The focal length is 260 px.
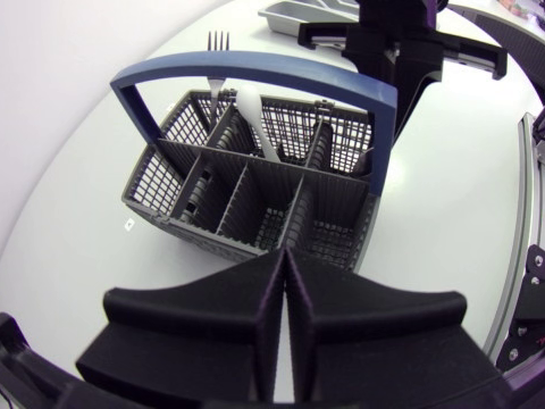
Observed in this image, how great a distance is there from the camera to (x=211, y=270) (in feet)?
0.984

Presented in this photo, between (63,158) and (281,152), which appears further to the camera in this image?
(63,158)

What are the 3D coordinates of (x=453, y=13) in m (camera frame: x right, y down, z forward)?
(0.581, -0.606, 0.497)

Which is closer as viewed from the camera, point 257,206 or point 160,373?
point 160,373

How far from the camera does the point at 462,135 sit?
31.8 cm

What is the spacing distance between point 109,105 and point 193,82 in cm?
23.4

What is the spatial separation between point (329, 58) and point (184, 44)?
0.385 meters

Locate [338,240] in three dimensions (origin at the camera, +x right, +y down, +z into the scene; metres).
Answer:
(0.077, 0.042, 0.291)

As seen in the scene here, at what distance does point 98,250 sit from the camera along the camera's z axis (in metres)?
0.336

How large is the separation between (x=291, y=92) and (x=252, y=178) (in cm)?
23.6

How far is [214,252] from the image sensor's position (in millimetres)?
290

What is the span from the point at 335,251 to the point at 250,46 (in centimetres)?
46.6

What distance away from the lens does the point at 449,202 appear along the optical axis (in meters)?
0.283

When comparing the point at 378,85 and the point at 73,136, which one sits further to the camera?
the point at 73,136

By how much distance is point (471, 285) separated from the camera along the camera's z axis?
0.235 meters

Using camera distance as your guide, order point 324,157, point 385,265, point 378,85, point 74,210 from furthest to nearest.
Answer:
point 74,210, point 385,265, point 324,157, point 378,85

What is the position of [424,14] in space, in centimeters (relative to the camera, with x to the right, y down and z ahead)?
(9.3, -11.6, 10.6)

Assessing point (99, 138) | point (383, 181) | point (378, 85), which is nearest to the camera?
point (378, 85)

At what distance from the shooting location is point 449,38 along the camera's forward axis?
112 mm

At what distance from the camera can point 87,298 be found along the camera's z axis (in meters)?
0.305

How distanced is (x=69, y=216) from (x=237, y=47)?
19.66 inches

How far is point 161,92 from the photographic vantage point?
18.38 inches

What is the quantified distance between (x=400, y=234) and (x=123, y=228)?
38.4 cm
